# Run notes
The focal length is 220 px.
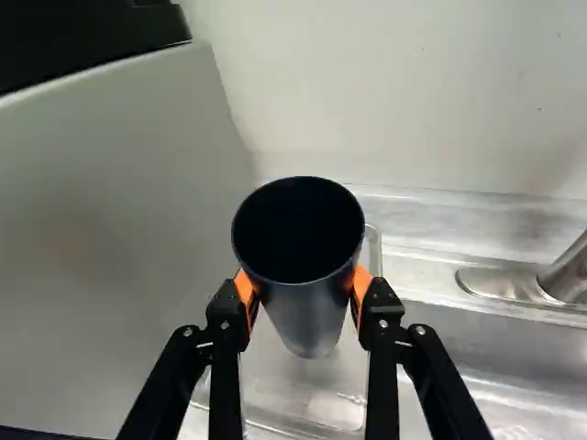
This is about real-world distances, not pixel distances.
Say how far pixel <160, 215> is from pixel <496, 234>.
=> Estimated: 19.4 in.
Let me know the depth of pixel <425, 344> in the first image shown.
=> 4.3 in, roughly.
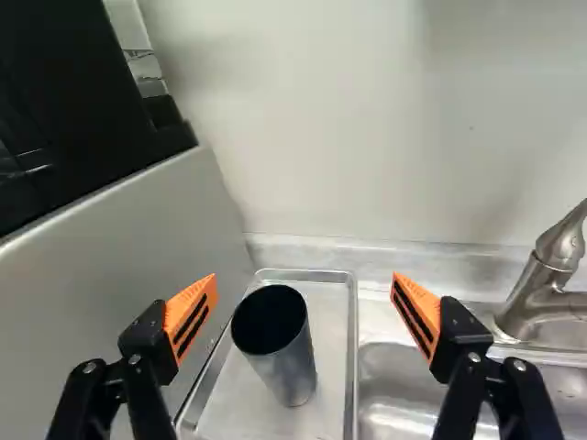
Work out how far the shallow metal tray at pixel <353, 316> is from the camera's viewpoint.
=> It's 15.6 in away.
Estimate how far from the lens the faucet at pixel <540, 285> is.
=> It's roughly 11.0 in from the lens.
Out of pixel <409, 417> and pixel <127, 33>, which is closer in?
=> Pixel <127, 33> is nearer the lens.
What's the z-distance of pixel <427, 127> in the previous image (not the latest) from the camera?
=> Its depth is about 12.3 in.
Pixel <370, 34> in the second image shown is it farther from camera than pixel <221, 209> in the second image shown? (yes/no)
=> No
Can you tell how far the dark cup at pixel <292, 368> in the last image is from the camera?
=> Looks like 9.6 in.
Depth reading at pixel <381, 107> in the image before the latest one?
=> Its depth is about 12.3 in.
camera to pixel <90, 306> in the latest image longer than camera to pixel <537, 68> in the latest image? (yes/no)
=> No
